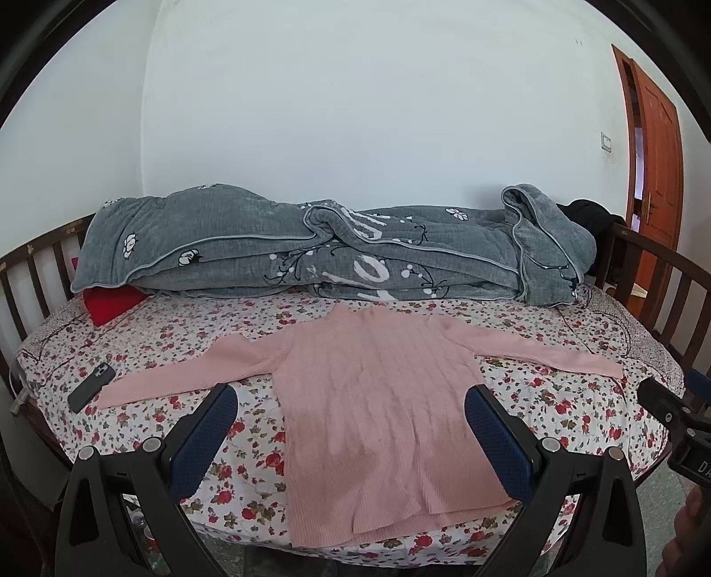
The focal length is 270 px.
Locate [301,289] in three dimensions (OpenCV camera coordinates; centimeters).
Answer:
(-14.4, -5.5, 79.7)

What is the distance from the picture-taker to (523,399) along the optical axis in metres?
0.366

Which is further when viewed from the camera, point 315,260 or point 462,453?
point 315,260

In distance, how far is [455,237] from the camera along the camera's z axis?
0.736m

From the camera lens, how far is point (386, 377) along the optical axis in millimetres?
446

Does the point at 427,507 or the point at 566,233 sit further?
the point at 566,233

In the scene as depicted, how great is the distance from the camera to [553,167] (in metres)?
0.833

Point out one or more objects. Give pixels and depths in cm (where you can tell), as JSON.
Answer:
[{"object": "dark phone", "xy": [90, 385]}, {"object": "red pillow", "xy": [111, 302]}, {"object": "pink long-sleeved sweater", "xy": [373, 390], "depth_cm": 41.9}, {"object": "floral bed sheet", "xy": [249, 448], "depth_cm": 32.5}, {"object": "rolled grey quilt", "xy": [337, 253], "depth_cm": 71.4}]

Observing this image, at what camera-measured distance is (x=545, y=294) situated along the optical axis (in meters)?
0.664

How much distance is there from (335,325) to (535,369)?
437 mm

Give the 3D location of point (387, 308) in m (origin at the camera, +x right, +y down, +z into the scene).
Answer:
(0.093, 0.000, 0.701)

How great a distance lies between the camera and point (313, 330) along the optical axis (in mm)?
589

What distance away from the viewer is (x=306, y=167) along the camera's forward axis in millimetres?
910

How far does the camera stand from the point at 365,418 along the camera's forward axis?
14.52 inches

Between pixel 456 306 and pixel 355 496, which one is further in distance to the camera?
pixel 456 306

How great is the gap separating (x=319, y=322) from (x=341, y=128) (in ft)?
2.379

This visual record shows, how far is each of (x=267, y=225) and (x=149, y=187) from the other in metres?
0.805

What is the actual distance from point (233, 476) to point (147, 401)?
22.6 centimetres
